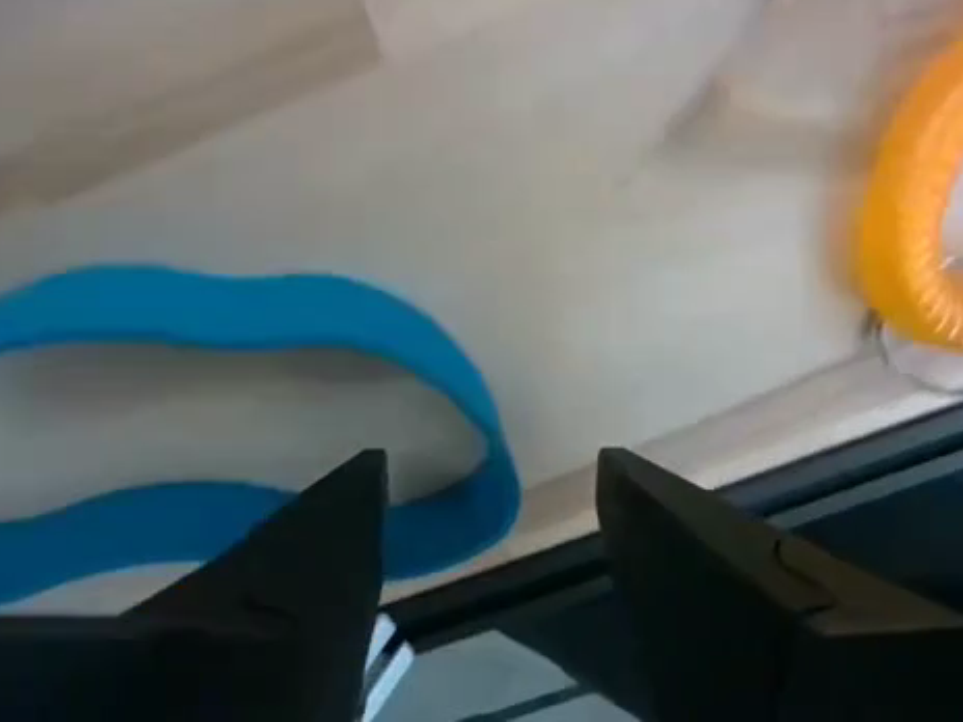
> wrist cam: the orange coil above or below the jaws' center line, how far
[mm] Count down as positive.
-26
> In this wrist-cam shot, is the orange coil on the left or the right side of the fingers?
right
